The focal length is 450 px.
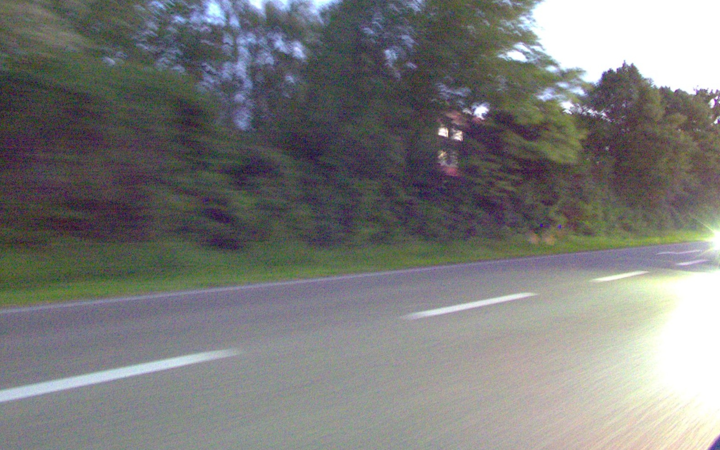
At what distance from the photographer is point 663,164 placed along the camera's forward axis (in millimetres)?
32631

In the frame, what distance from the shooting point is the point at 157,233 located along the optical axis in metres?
11.4

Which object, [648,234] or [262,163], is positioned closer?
[262,163]

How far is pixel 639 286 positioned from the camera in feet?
30.5

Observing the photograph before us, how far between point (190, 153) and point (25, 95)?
401 centimetres

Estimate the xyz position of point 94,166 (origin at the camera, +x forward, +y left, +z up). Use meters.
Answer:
(10.64, 6.15, 1.30)

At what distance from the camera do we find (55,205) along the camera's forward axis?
10.6 metres

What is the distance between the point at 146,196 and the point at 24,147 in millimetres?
2743

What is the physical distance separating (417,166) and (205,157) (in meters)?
9.69

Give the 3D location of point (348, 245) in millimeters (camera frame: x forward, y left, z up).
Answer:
(15926, 401, -704)

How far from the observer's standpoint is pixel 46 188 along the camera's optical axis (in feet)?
32.8

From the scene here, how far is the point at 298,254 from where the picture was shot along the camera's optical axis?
1281cm

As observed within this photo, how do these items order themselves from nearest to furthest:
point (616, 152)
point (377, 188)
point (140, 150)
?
point (140, 150), point (377, 188), point (616, 152)

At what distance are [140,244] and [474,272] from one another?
26.0ft

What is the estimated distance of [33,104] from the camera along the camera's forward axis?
9420 mm

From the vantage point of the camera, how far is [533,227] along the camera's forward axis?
2399 centimetres

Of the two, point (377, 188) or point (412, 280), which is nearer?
point (412, 280)

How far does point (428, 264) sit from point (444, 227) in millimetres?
7034

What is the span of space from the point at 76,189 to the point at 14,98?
2218 mm

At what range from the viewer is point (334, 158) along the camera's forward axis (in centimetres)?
1643

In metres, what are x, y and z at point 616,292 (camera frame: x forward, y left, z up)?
(8.46, -4.91, -1.25)

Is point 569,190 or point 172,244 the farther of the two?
point 569,190

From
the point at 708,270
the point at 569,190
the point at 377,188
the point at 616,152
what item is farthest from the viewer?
the point at 616,152
